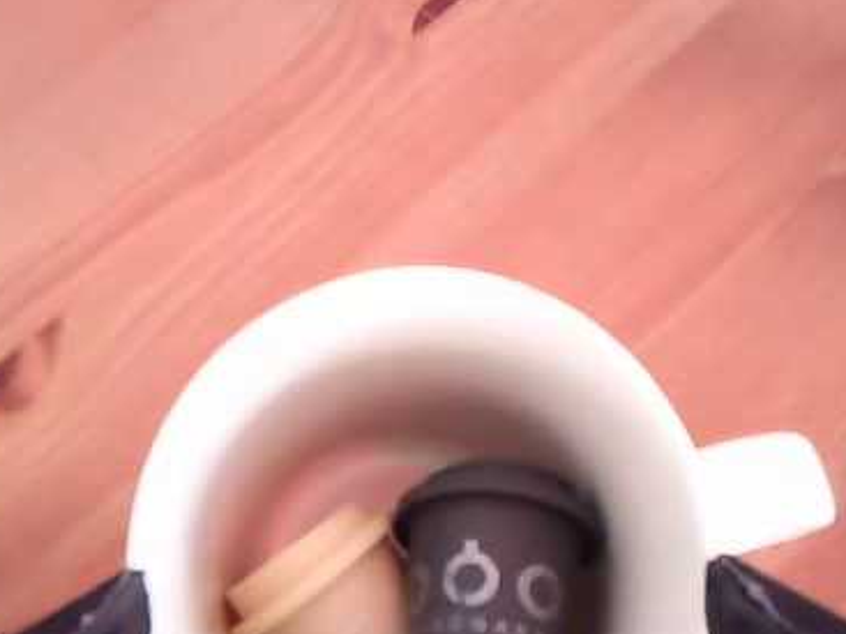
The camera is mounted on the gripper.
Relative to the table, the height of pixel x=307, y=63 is 0.000 m.
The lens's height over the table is 0.223 m.
